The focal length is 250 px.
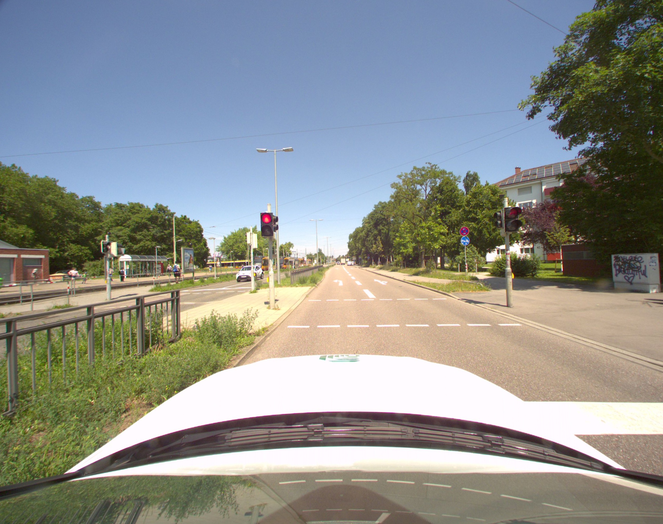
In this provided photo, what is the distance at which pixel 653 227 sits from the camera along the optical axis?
30.9ft

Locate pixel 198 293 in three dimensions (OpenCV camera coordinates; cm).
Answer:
(-798, 191, 1439)

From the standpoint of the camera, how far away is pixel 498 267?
17.9 meters

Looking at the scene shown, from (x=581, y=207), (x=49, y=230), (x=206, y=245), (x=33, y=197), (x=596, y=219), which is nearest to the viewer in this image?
(x=596, y=219)

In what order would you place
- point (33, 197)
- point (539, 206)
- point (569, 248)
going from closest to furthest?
point (569, 248), point (539, 206), point (33, 197)

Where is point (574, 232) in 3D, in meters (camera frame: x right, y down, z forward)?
(12.67, -1.47, 13.18)

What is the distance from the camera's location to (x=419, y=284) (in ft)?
48.4

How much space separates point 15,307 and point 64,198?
253 ft

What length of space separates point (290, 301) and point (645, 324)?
9.12 metres

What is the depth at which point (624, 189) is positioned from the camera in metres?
10.2

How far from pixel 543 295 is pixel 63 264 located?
3438 inches

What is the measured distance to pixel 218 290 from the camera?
1606 centimetres

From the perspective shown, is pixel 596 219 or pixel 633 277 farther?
pixel 596 219

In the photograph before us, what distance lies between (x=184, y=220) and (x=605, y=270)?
84614 millimetres

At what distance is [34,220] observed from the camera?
47.1m

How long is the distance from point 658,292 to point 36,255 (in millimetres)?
42081

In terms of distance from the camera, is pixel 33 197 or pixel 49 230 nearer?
pixel 33 197

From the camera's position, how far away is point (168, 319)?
4.27 m

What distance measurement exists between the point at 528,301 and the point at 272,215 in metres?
8.79

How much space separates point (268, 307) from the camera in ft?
26.1

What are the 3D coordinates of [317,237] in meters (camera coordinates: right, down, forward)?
(-3.18, -3.95, 42.07)

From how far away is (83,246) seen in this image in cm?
6324

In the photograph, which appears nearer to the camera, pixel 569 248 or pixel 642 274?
pixel 642 274
